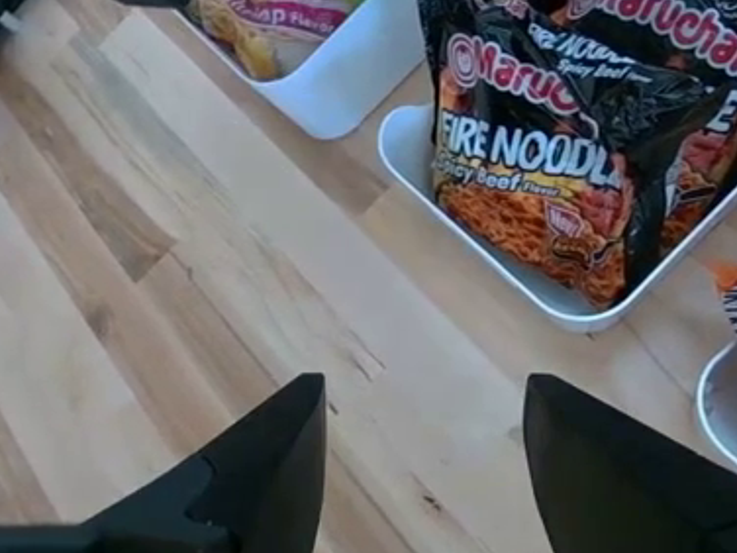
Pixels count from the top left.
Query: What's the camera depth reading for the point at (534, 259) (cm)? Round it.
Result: Approx. 30 cm
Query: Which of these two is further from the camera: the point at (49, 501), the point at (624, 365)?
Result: The point at (49, 501)
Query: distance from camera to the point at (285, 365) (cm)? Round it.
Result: Approx. 38 cm
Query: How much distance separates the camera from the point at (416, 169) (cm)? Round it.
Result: Approx. 33 cm
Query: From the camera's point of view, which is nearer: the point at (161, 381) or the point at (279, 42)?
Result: The point at (279, 42)
